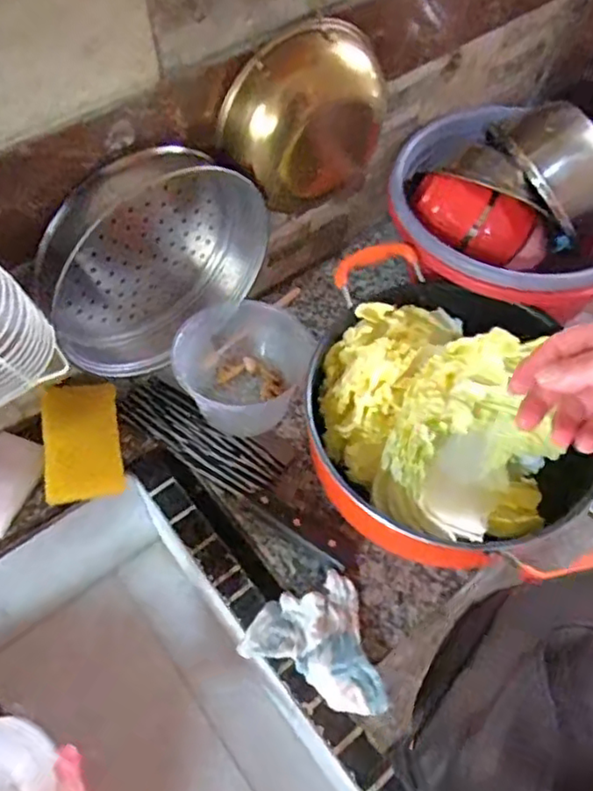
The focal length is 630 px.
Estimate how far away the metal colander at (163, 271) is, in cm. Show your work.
Opposite edges: (59, 346), (252, 181)
Actual size ≈ 25.2 cm
Size in the image = √((252 - 59)² + (346 - 181)²) = 254 px
Distance from the camera = focal length × actual size / size in the image = 630 × 25.2 / 254 = 62.5 cm
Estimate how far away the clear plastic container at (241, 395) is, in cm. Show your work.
Opposite edges: (170, 354), (313, 354)
Actual size ≈ 15.9 cm
Size in the image = 313 - 170 = 143 px
Distance from the camera = focal length × actual size / size in the image = 630 × 15.9 / 143 = 70.0 cm
